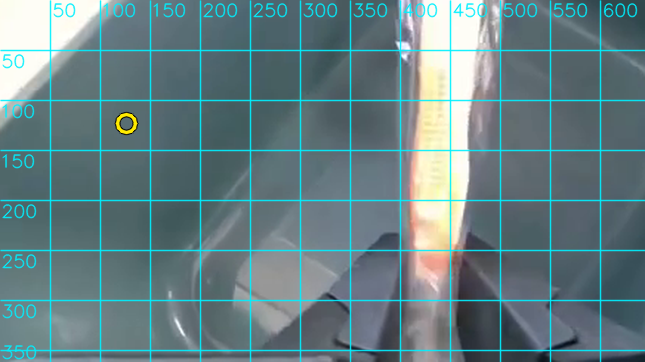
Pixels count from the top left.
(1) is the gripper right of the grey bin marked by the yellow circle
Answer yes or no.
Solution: yes
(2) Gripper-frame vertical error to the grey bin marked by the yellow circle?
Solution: up: 0.023 m
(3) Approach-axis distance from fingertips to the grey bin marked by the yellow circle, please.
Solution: approximately 0.023 m
